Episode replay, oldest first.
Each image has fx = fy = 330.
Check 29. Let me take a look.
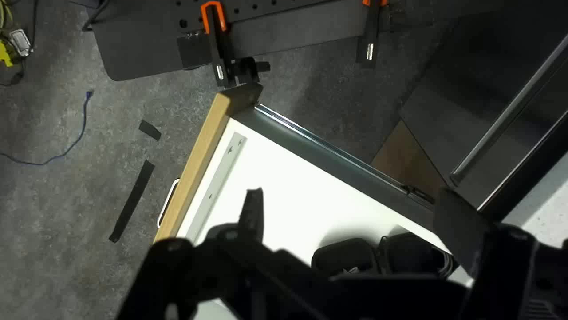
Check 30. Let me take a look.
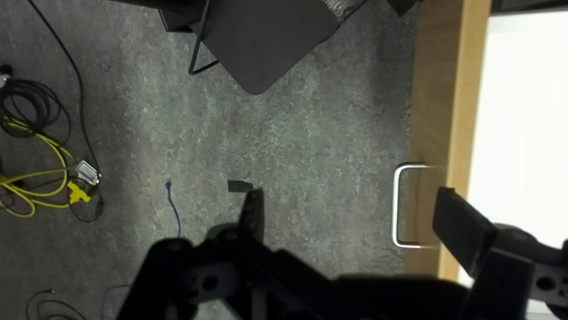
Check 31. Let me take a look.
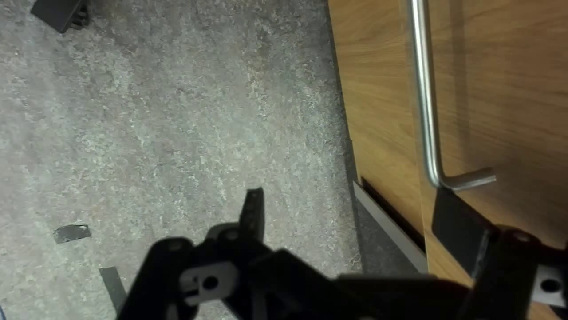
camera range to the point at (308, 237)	1.03 meters
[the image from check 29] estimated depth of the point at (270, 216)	0.50 meters
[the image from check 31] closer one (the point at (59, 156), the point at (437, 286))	the point at (437, 286)
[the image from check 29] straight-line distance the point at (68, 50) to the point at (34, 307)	1.54 meters
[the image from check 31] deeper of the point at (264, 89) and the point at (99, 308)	the point at (99, 308)
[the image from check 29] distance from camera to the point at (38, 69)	1.38 meters
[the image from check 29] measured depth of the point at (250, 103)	0.44 meters
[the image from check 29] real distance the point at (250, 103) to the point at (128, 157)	1.18 meters
